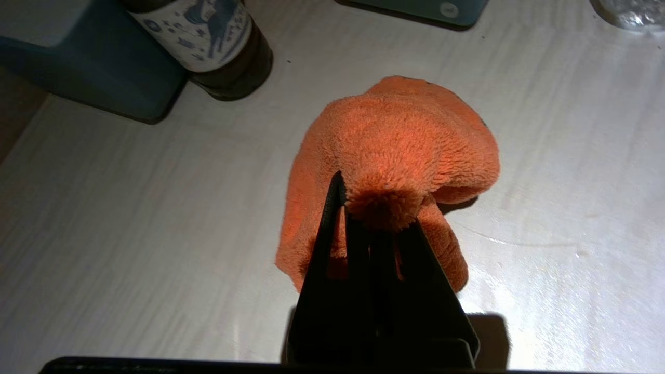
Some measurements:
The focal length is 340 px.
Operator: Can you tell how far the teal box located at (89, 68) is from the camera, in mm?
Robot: 223 millimetres
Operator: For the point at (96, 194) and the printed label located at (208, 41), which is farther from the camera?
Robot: The point at (96, 194)
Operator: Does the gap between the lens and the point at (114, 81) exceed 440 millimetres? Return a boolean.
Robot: False
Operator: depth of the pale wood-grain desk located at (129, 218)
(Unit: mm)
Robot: 252 millimetres
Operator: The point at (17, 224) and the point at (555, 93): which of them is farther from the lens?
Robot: The point at (17, 224)
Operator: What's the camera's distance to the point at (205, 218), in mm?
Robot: 235 millimetres
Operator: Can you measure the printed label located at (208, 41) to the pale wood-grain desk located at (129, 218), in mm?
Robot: 142 millimetres
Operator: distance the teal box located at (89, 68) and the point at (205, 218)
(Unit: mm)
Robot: 126 millimetres
